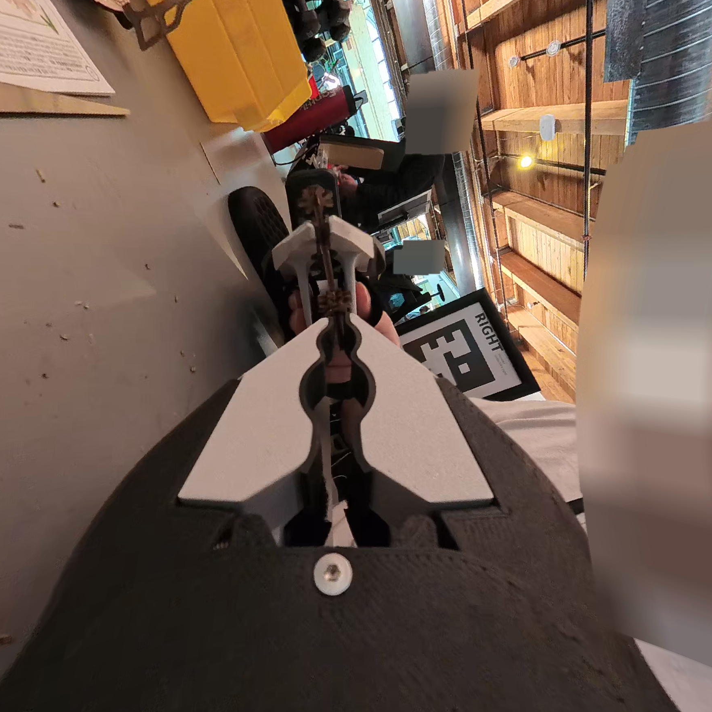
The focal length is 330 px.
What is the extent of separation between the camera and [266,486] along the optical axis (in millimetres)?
67

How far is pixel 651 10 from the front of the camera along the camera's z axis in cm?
171.9

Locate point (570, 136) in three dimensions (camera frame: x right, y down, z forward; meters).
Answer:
(2.516, -2.596, 3.893)

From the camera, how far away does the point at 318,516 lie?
20.7 cm

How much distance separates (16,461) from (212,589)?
0.068 metres

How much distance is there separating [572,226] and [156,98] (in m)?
5.006

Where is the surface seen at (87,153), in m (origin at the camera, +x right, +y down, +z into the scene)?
(-0.116, -0.087, 0.133)

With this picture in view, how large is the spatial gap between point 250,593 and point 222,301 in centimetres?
18.6

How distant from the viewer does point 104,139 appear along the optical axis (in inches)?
5.76

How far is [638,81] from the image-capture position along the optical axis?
1924 mm

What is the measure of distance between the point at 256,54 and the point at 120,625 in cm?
37.1

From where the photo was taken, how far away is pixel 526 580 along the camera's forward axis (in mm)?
55

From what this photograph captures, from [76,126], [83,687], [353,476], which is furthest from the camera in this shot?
[353,476]

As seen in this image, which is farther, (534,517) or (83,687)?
(534,517)

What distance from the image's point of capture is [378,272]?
24.6 cm

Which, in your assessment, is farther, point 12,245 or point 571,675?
point 12,245

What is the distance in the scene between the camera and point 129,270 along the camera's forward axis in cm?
13.5

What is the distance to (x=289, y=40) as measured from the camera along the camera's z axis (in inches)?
10.28

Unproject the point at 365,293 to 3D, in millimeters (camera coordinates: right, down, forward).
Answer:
(6, -41, 212)

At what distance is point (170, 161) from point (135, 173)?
51 millimetres

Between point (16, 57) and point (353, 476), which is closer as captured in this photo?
point (16, 57)

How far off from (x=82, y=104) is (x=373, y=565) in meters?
0.204

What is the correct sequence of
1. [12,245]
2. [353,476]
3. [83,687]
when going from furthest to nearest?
[353,476]
[12,245]
[83,687]
